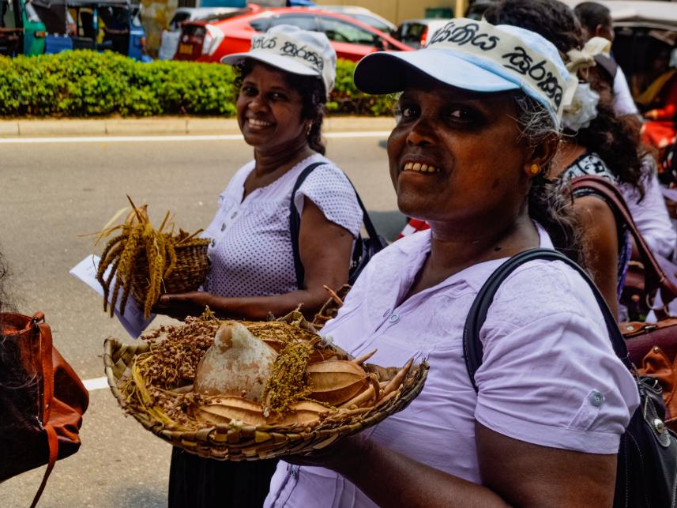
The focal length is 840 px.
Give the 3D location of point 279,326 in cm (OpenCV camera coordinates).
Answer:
(-14, 17, 200)

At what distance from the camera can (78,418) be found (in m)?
2.22

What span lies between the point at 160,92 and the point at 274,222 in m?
11.0

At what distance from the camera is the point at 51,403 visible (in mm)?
2142

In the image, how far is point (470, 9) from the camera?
20783mm

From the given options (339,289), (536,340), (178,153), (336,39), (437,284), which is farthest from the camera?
(336,39)

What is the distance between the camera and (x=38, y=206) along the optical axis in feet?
27.9

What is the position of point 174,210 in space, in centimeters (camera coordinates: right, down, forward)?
(-170, -45, 875)

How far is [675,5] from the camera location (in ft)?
42.7

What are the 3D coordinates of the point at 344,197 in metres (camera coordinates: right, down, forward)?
(0.02, -0.21, 3.23)

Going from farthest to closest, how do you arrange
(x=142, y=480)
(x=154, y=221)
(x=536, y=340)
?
(x=154, y=221) > (x=142, y=480) > (x=536, y=340)

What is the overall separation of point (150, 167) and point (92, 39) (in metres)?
9.74

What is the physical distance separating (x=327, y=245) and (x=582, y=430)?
1683mm

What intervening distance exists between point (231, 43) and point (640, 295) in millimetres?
13354

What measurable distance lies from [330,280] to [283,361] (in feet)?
4.51

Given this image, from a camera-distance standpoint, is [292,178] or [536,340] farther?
[292,178]

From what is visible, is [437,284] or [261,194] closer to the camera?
[437,284]

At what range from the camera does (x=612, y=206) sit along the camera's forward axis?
2770 millimetres

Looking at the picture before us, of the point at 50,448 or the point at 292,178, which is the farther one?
the point at 292,178

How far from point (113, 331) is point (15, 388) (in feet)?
12.7

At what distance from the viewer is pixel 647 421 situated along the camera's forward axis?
6.13 feet

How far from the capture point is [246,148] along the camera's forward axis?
12.1 metres

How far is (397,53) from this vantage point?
196 centimetres
